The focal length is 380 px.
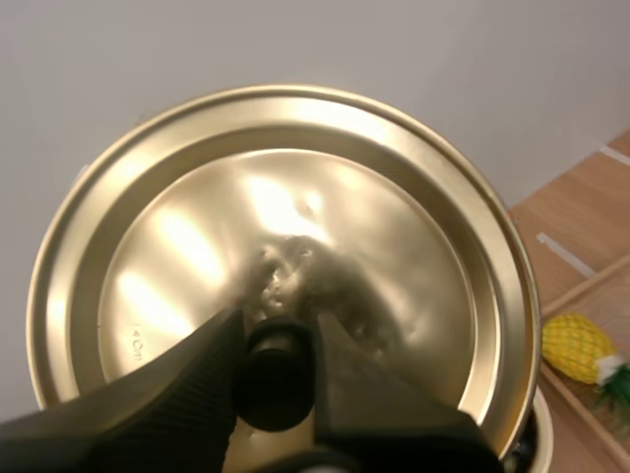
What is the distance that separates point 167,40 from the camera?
0.853 ft

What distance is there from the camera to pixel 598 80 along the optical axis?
1.545 ft

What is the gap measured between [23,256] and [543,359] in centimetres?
51.0

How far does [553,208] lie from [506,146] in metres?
0.136

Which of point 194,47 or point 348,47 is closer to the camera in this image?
point 194,47

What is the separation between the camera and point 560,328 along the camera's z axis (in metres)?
0.387

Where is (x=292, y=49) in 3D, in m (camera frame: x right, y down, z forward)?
(-0.023, -0.146, 0.299)

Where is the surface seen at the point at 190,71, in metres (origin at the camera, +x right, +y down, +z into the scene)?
(-0.096, -0.120, 0.277)

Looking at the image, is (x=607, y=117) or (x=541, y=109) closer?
(x=541, y=109)

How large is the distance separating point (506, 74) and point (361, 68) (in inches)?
7.07

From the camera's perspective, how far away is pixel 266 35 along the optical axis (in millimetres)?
284

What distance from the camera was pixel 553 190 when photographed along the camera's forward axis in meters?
0.553

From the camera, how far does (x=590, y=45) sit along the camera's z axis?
0.430 m

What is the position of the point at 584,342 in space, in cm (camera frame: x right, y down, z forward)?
(25.7, 10.5, 37.1)

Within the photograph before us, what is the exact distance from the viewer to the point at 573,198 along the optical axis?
1.750 feet

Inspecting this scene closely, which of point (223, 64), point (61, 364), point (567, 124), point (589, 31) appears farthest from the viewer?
point (567, 124)

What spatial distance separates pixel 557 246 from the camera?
19.82 inches

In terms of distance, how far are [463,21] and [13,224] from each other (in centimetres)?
41.4

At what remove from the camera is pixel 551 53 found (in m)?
0.414

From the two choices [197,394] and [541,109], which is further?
[541,109]

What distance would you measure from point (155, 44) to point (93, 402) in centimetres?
26.1

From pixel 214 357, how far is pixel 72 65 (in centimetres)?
24.8

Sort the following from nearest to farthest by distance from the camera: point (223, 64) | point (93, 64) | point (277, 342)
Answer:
point (277, 342), point (93, 64), point (223, 64)
